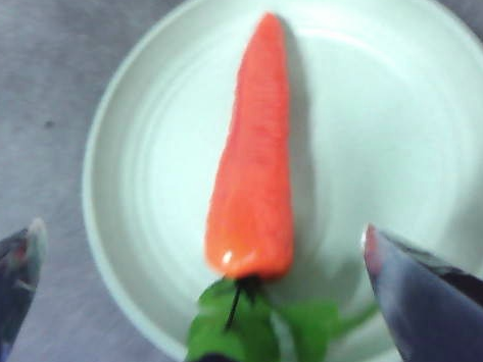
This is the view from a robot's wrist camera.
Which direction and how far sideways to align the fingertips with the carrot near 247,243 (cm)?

right 1.7

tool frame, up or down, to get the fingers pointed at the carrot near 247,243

down

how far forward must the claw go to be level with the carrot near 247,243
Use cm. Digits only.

4.8

